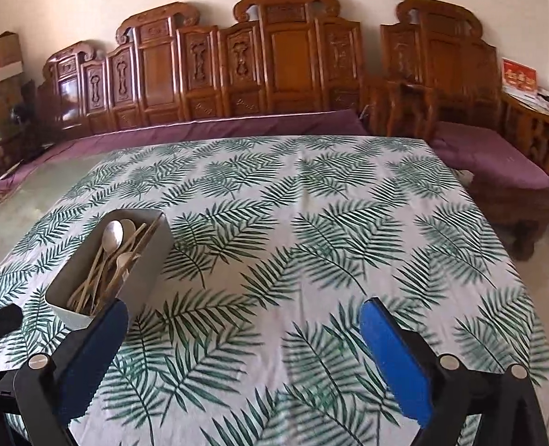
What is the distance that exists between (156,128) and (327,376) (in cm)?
139.4

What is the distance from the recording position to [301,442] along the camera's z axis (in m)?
0.201

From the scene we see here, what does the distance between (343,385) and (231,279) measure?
19.6cm

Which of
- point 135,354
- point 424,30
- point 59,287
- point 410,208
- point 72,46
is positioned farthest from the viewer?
point 72,46

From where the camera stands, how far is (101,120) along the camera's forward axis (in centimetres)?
142.3

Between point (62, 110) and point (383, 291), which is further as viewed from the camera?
point (62, 110)

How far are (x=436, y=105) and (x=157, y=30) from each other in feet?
4.488

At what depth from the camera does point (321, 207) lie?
1.593 feet

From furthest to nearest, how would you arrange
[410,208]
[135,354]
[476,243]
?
[410,208]
[476,243]
[135,354]

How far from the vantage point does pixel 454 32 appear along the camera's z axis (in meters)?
0.994

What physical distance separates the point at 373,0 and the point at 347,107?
0.607 meters

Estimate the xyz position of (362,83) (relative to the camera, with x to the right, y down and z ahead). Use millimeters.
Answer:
(421, -635, 1169)

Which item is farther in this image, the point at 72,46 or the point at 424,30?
the point at 72,46

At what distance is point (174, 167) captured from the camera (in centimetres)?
65.8

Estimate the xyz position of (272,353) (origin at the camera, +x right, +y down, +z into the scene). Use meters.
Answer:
(0.000, 0.137, 0.280)

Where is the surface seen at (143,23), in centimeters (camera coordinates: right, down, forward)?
(-67.7, -109.1, 115.5)

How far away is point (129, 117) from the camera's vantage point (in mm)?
1402

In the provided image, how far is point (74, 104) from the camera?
4.586ft

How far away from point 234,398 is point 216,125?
3.892 ft

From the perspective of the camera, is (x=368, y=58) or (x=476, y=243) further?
(x=368, y=58)

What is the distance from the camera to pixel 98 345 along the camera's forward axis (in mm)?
83

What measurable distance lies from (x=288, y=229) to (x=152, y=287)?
0.724 ft

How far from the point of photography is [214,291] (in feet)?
1.160
